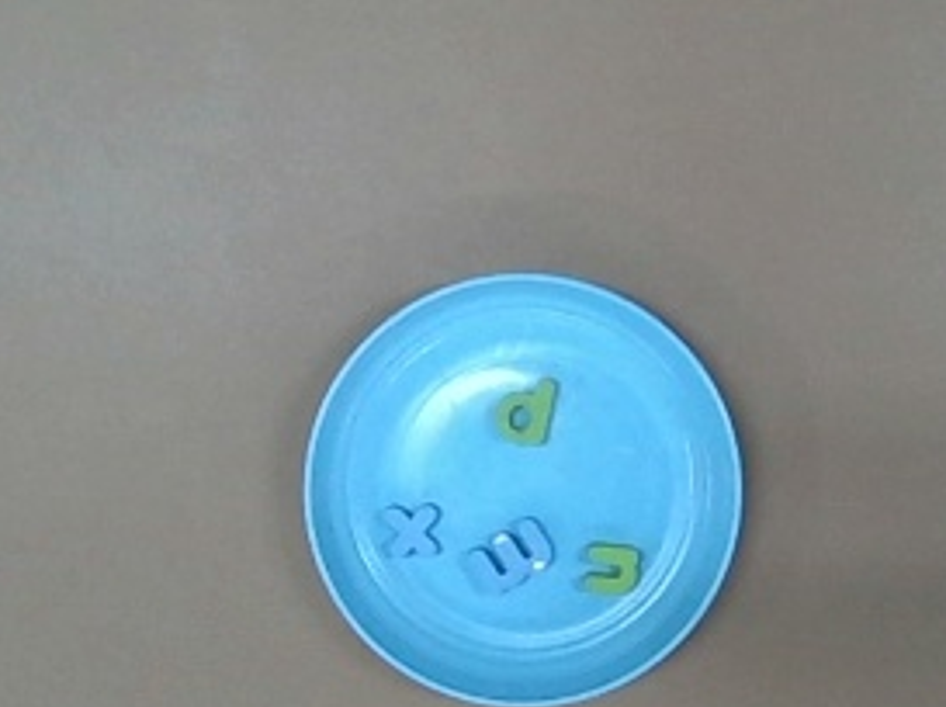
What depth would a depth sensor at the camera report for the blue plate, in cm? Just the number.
63.3
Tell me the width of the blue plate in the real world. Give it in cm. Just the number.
19.9
